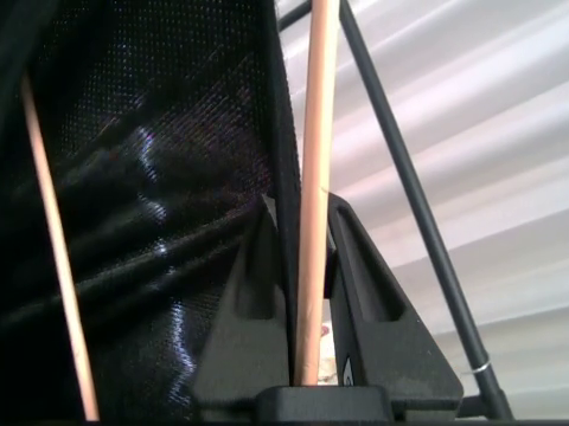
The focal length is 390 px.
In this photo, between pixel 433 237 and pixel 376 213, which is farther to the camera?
pixel 376 213

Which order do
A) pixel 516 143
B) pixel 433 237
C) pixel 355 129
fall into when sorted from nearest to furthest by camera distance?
pixel 433 237, pixel 516 143, pixel 355 129

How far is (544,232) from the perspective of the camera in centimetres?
96.4

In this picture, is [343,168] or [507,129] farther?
[343,168]

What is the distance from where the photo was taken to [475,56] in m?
1.073

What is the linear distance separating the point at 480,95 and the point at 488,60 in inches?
3.76

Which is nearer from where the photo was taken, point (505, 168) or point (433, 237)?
point (433, 237)

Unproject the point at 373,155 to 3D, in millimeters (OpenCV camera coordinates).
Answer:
(272, -176, 1187)

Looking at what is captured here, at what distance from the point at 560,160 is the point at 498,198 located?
160mm

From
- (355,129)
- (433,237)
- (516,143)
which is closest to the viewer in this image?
(433,237)

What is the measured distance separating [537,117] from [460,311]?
2.353 feet

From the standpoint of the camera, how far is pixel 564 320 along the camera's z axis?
93.7 centimetres

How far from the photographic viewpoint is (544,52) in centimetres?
99.1

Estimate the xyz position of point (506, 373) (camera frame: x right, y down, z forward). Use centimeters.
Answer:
(56.1, 40.6, 98.5)

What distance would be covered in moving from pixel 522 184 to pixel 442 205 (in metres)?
0.194

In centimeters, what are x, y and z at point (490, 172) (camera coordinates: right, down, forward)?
(54.2, -10.8, 103.2)

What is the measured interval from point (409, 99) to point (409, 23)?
24.0 cm

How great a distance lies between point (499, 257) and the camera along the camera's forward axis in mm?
1008

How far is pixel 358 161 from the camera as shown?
1.213 metres

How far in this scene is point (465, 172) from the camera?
1.060 metres

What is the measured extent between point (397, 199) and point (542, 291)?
0.420 metres

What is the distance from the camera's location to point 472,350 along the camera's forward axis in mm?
507

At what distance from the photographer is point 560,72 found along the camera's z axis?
38.15 inches
